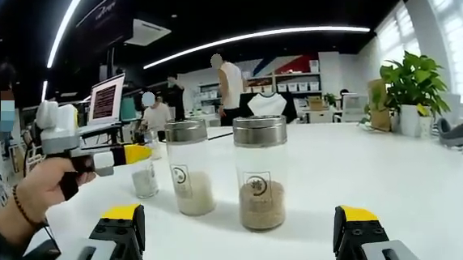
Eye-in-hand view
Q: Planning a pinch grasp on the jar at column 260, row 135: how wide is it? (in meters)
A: 0.048 meters
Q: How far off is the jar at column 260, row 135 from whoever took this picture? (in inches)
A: 5.7 inches
